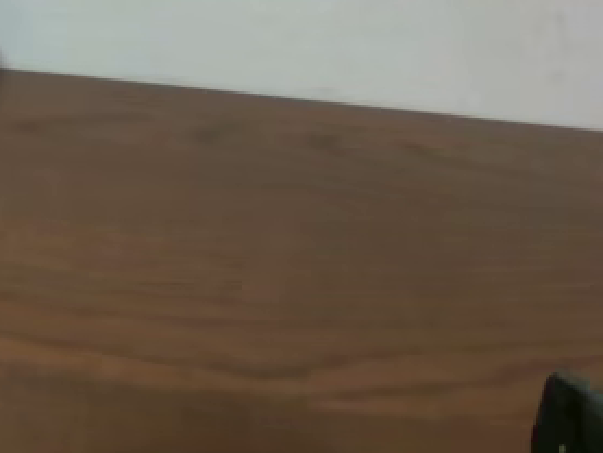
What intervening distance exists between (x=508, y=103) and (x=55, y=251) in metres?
0.42

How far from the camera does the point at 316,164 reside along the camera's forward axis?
0.53m

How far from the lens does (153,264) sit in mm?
395

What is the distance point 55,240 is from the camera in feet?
1.29

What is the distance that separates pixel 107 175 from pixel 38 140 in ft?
0.22

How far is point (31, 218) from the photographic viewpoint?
40.6 cm

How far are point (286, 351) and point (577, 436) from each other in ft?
0.89

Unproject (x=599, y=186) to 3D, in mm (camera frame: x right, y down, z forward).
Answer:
(221, -32, 586)

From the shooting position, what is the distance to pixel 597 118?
0.65 m

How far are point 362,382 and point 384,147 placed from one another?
262mm

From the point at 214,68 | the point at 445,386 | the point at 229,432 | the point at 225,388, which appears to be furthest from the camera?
the point at 214,68

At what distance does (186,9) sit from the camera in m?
0.56

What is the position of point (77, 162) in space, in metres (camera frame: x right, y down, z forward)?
(-0.154, -0.044, 0.468)

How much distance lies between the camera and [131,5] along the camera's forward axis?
547mm

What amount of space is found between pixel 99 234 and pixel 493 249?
24.9 centimetres

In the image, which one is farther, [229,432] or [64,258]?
[64,258]

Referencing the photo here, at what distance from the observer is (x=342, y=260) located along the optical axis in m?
0.43

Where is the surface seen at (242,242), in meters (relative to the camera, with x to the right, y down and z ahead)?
(-0.037, 0.010, 0.429)

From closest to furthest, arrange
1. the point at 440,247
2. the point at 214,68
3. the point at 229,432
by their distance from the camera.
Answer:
the point at 229,432 < the point at 440,247 < the point at 214,68

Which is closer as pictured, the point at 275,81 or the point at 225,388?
the point at 225,388

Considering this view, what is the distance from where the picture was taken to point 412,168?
554mm

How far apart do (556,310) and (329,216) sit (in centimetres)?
14.0

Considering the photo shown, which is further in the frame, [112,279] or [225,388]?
[112,279]
